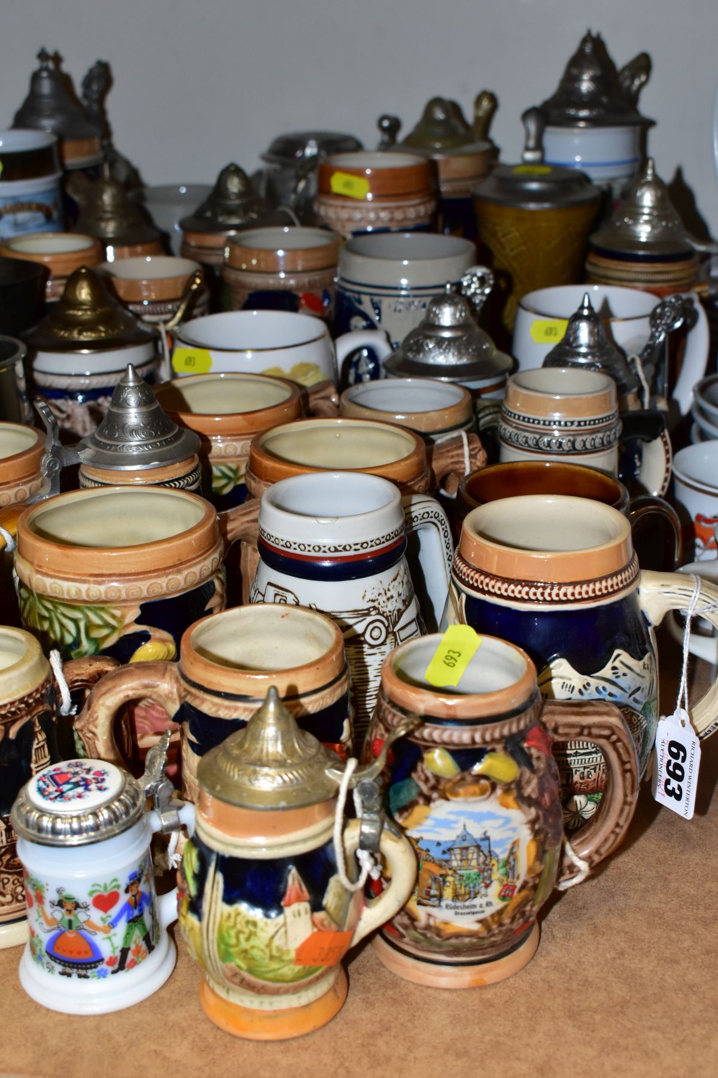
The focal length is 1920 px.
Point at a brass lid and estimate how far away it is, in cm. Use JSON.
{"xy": [269, 763], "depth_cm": 75.7}
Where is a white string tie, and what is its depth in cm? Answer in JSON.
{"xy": [339, 835], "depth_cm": 76.8}
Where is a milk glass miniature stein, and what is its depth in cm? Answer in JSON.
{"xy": [96, 884], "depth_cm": 79.8}
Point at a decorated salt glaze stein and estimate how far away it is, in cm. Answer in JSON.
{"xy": [280, 878], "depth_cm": 76.3}
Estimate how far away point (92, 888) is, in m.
0.798
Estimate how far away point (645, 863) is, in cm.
92.3
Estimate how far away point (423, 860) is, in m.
0.796
